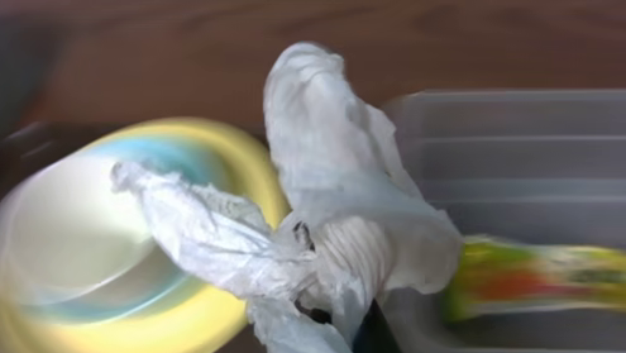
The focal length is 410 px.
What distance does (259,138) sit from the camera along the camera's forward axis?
13.03 inches

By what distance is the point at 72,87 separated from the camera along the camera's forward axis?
38.3cm

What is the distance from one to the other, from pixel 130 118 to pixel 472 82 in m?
0.294

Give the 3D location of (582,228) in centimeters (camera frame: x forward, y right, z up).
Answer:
(26.8, 18.6, -3.6)

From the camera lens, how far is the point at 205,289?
10.32 inches

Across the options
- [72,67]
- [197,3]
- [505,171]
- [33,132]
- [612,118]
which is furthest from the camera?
[197,3]

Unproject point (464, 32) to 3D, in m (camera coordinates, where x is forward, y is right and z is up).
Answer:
(0.387, 0.146, 0.139)

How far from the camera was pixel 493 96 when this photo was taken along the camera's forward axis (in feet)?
0.685

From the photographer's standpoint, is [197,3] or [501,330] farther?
[197,3]

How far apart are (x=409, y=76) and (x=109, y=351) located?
0.995ft

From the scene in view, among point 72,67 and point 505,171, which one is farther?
point 72,67

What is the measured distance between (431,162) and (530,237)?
0.291ft

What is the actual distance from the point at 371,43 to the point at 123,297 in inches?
11.64

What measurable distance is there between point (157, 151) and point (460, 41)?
0.286 metres

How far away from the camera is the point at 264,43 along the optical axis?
39.6 cm

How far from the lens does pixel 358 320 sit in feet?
0.263

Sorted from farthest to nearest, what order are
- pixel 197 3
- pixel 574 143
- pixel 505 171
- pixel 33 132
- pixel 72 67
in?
pixel 197 3 > pixel 72 67 > pixel 33 132 > pixel 505 171 > pixel 574 143

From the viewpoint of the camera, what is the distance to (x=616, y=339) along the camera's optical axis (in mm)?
227

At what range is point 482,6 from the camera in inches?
16.04

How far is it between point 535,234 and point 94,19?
457 millimetres

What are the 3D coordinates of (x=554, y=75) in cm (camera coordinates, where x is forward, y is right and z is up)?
(34.9, 21.4, 9.0)

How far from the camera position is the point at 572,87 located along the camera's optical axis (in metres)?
0.340

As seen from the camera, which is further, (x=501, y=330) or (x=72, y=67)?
(x=72, y=67)
